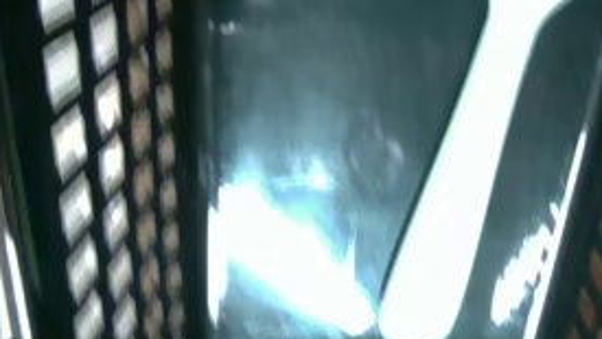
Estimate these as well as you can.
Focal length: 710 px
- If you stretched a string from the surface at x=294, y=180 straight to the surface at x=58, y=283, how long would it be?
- 0.084 m.
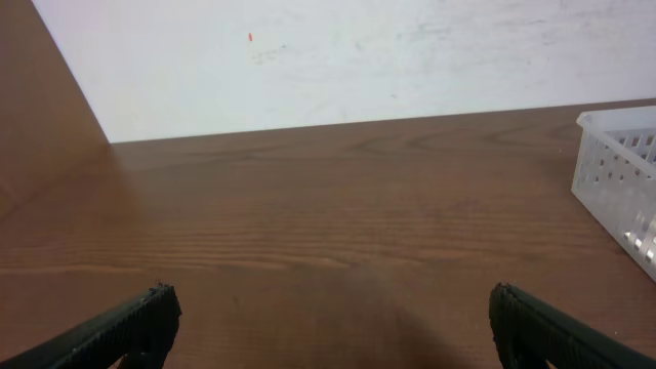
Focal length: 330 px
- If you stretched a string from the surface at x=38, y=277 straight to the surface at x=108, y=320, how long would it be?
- 0.416 m.
